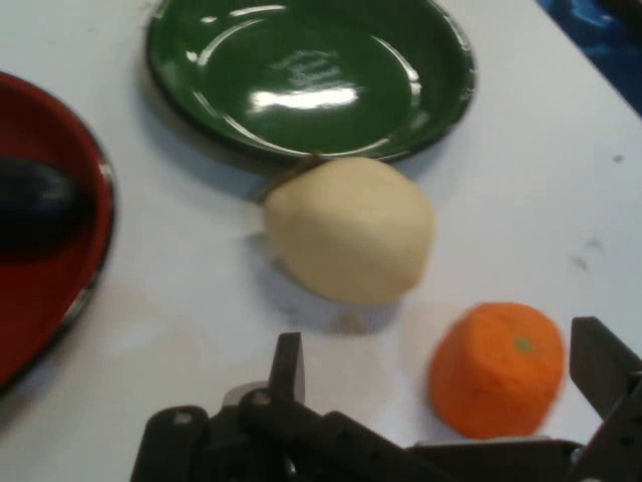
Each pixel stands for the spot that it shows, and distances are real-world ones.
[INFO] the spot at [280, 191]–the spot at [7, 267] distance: 14.8 centimeters
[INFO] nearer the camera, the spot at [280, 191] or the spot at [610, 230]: The spot at [280, 191]
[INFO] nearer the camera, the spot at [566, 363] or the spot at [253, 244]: The spot at [566, 363]
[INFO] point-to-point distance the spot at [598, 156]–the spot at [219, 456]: 39.6 centimeters
